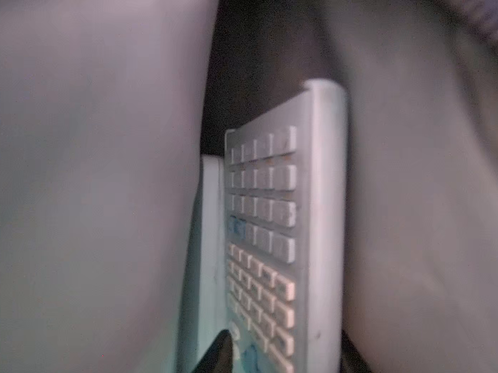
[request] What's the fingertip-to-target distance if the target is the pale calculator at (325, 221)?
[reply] approximately 5.6 centimetres
